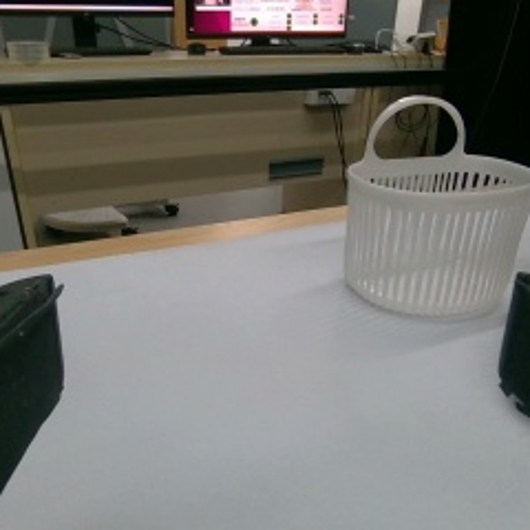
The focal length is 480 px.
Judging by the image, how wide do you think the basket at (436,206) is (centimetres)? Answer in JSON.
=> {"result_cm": 11.9}
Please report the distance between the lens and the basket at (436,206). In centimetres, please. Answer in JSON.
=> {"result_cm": 29.8}
